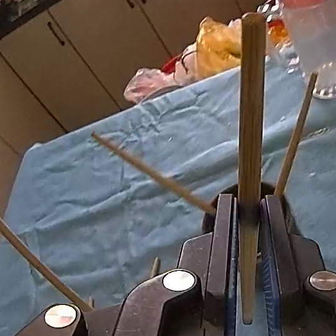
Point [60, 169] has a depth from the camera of 0.697 m.
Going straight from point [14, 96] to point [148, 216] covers 1.413 m.
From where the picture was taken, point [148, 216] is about 0.521 m away.
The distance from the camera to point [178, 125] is 0.605 m.
